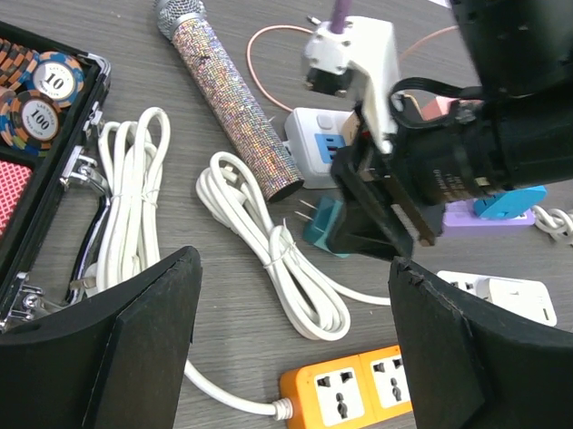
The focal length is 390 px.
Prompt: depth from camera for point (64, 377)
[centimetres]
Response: Approx. 6.4 cm

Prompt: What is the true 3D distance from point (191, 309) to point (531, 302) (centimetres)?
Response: Approx. 36.6 cm

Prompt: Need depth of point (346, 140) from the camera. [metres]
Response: Approx. 0.385 m

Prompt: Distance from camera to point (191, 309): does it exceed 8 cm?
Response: Yes

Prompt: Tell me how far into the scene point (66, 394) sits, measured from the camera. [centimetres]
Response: Approx. 6.5 cm

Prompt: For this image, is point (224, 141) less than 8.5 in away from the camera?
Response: No

